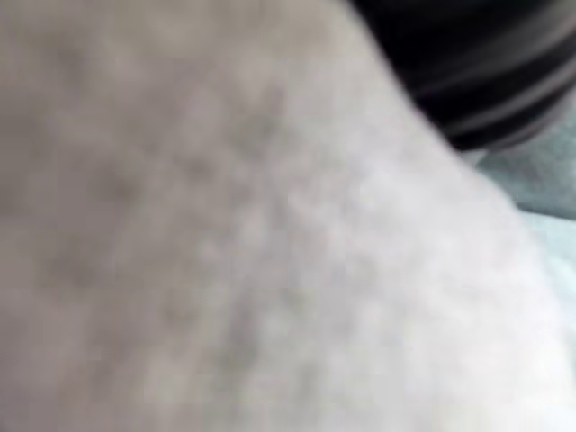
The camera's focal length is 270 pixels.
Quick one: depth of the grey cushion @ column 225, row 225? A rough figure will do. Answer in a sentence. It's roughly 4 centimetres from the lens.
Quick one: depth of the spot at column 138, row 97? A rough figure will do. Answer in a sentence. It's roughly 4 centimetres from the lens.
Quick one: depth of the spot at column 52, row 225? A rough figure will do. Answer in a sentence. It's roughly 3 centimetres from the lens.
Quick one: depth of the spot at column 542, row 23? A rough figure will do. Answer in a sentence. It's roughly 8 centimetres from the lens.
Quick one: depth of the spot at column 434, row 336? A rough figure will do. Answer in a sentence. It's roughly 5 centimetres from the lens.
Quick one: depth of the spot at column 395, row 139? A rough figure will do. Answer in a sentence. It's roughly 6 centimetres from the lens.
What is the direct line distance between the spot at column 52, row 225 and the grey cushion @ column 225, row 225? A rough figure will do. Tell me briefly. About 2 centimetres apart.
Which object, the spot at column 171, row 308 or the spot at column 522, row 42, has more distance to the camera? Answer in a sentence. The spot at column 522, row 42 is deeper.
